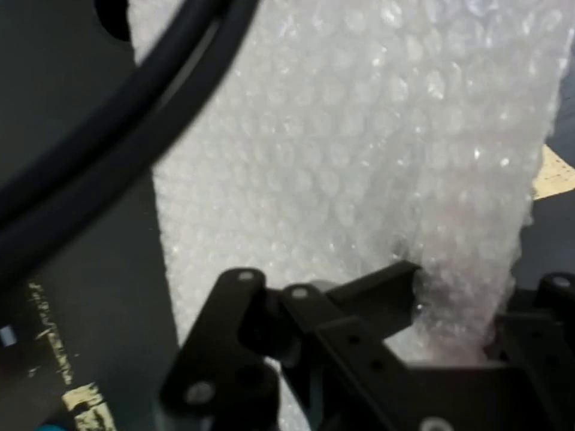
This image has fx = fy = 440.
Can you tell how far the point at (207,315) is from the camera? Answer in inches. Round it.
About 5 in.

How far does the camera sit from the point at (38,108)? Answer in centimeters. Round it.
44 cm, roughly.

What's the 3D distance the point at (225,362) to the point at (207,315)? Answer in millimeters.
20 mm or so.

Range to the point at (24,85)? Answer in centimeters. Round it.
Close to 44 cm.

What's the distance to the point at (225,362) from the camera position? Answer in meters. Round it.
I'd say 0.10 m.

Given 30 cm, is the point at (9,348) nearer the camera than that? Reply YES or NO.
NO

